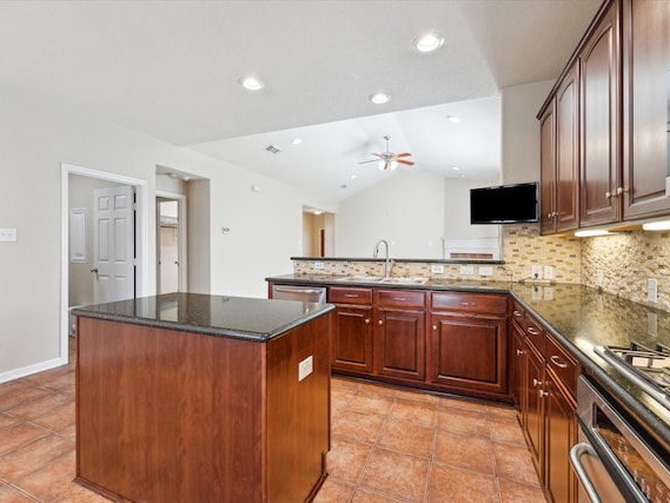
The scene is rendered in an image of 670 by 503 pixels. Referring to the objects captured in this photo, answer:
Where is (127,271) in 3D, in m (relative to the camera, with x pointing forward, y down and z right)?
(4.17, 0.25, -2.60)

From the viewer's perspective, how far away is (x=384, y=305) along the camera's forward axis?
2.77 meters

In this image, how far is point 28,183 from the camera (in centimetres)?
306

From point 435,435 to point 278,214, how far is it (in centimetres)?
556

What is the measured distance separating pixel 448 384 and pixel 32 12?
372 cm

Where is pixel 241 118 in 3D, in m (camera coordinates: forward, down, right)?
(3.63, -1.45, -1.02)

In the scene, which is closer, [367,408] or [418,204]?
[367,408]

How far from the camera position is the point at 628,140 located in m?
1.28

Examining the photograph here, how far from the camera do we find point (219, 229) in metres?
5.39

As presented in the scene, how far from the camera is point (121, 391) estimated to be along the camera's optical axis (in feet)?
4.90

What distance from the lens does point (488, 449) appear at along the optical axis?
6.49 ft

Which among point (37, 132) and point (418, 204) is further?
point (418, 204)

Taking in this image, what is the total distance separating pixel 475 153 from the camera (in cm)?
607

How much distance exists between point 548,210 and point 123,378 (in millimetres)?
2817

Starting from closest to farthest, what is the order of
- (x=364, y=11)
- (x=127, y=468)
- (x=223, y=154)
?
(x=127, y=468) → (x=364, y=11) → (x=223, y=154)

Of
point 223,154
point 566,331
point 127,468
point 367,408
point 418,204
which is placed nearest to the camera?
point 566,331

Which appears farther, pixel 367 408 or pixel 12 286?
pixel 12 286

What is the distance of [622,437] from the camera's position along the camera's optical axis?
0.80 m

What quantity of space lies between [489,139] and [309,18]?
13.2 ft

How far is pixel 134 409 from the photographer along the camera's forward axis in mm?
1467

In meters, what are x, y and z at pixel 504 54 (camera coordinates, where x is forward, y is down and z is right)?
(2.41, -1.43, 1.23)

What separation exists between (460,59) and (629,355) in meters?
2.28

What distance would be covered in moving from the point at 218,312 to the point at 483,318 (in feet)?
6.28
